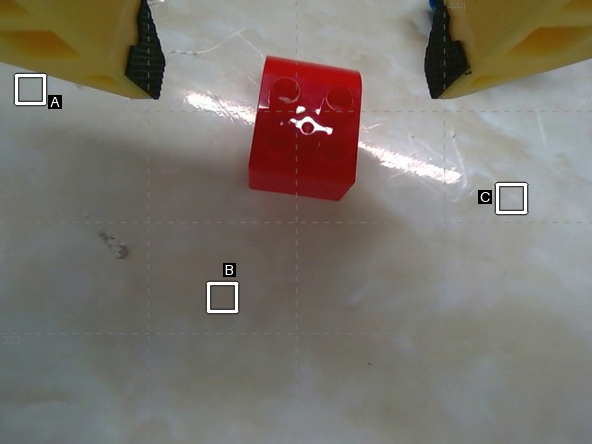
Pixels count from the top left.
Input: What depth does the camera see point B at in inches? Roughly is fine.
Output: 4 in
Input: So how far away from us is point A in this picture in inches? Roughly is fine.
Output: 5 in
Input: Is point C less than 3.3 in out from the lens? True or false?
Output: False
